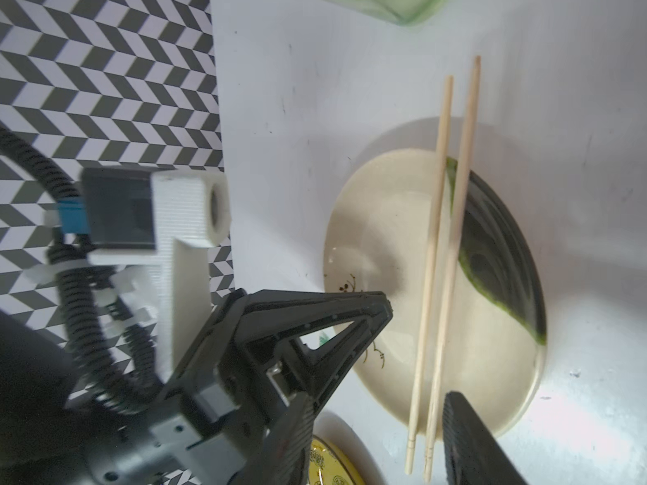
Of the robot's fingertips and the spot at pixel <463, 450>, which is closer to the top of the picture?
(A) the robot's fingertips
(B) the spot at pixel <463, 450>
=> (A)
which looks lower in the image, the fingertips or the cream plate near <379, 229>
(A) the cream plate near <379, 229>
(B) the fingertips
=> (B)
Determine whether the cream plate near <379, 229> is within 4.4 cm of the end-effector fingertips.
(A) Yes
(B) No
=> (B)
